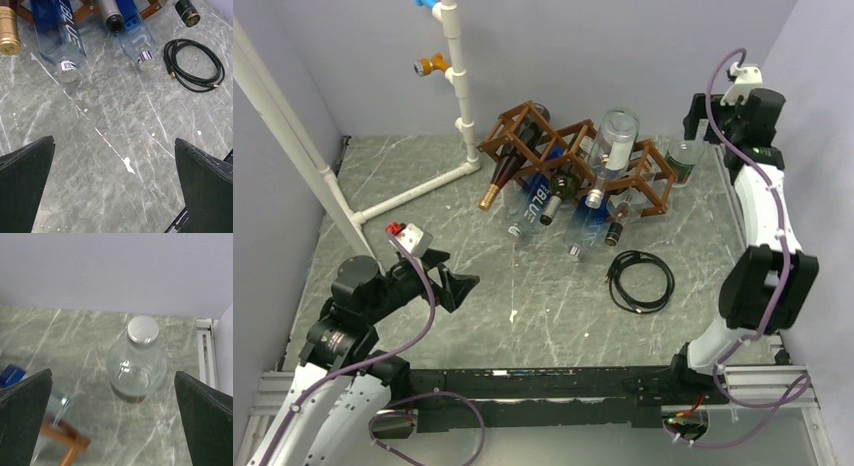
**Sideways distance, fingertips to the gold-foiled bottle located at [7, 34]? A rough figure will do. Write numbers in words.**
Fifteen centimetres to the left

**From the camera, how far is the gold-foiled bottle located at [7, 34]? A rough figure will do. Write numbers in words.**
Twenty-eight centimetres

